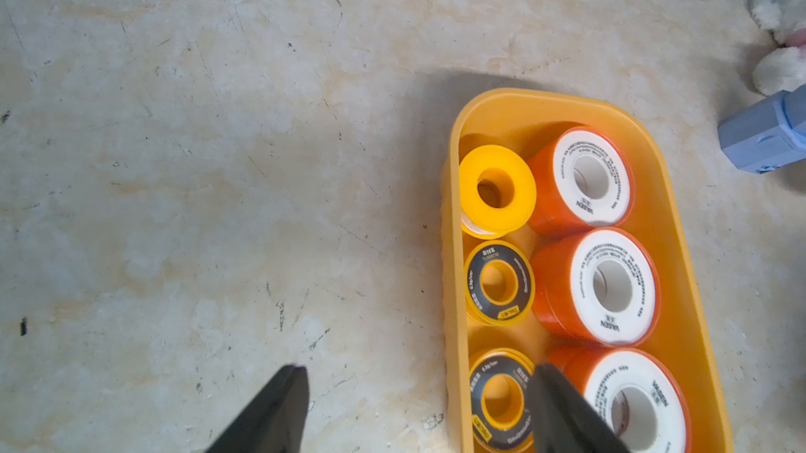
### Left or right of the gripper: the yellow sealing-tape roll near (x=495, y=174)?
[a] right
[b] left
[a] right

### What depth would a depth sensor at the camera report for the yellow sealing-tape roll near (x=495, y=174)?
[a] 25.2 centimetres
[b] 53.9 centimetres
[a] 25.2 centimetres

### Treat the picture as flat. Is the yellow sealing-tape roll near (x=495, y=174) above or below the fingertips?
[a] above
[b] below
[a] above

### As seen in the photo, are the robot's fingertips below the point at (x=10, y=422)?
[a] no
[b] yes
[a] no

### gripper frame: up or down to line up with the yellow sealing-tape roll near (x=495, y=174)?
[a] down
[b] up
[a] down

